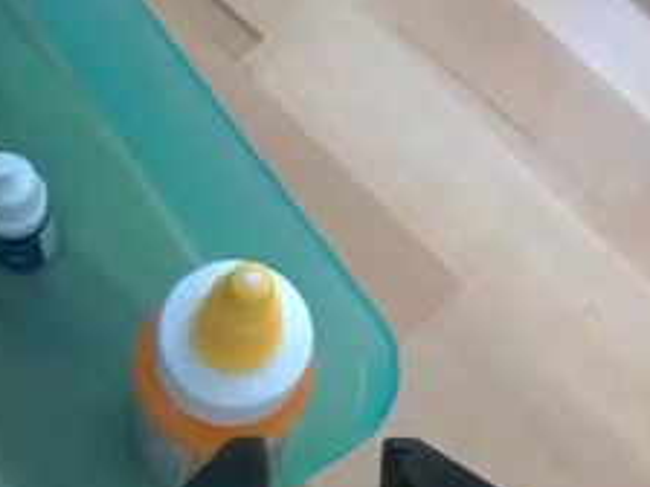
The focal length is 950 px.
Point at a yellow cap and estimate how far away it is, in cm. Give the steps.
Pixel: (242, 305)
Edges: (195, 317), (280, 317)
Size in the image = 280 - 195 = 85 px
True size: about 1.4 cm
Depth = focal length * true size / size in the image = 950 * 1.4 / 85 = 15.6 cm
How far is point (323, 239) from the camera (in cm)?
27.4
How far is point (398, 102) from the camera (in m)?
0.29
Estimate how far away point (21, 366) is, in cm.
25.4
